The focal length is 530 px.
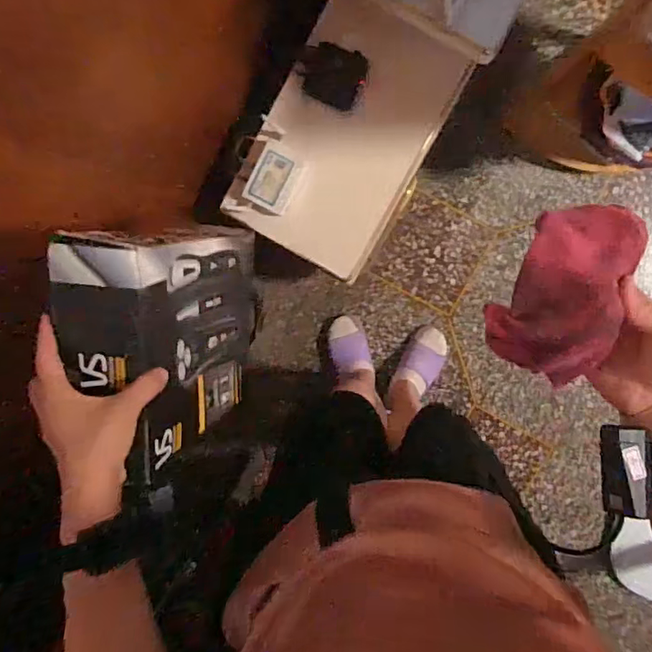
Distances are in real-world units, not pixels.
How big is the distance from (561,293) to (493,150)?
1.09 m

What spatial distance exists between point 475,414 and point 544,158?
2.343 ft

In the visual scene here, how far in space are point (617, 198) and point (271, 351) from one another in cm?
101.9

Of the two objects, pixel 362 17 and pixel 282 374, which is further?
pixel 282 374

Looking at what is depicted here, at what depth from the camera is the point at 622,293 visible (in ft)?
1.29

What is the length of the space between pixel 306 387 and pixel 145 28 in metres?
0.92

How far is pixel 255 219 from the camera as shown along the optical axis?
1.11 meters

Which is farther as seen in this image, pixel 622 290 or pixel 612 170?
pixel 612 170

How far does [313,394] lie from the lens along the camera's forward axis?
147.9 cm

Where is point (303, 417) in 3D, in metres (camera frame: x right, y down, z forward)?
(-0.061, 0.252, 1.475)

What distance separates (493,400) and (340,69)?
937 millimetres

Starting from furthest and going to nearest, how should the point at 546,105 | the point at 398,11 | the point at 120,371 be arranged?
the point at 546,105 > the point at 398,11 > the point at 120,371

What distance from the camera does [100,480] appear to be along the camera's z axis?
473 mm

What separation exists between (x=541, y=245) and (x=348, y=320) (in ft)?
3.45

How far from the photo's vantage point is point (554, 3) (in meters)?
1.31

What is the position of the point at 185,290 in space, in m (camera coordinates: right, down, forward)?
(-0.148, -0.038, 0.570)

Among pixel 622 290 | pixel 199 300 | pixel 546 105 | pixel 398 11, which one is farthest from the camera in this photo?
pixel 546 105

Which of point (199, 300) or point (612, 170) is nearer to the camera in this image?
point (199, 300)

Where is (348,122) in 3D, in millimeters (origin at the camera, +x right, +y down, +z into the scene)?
(49, -436, 1122)

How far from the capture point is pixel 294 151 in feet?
3.61

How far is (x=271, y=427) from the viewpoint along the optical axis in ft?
4.85

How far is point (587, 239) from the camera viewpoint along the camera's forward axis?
39.3 centimetres

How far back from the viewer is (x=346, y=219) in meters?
1.17
